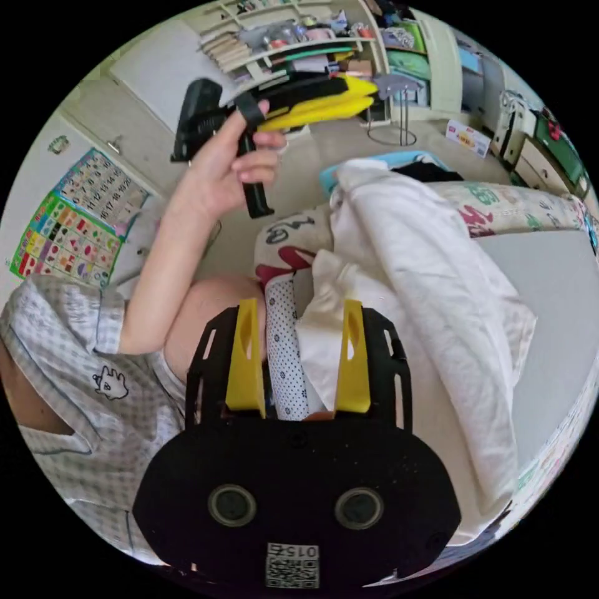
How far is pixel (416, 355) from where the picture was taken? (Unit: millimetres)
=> 146
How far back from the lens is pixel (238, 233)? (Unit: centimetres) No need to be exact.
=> 116
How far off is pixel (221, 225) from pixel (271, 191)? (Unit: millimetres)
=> 480
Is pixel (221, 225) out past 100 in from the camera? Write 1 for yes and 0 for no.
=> 0
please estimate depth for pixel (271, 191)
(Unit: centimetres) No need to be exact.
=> 115
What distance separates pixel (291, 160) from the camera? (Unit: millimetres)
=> 1195
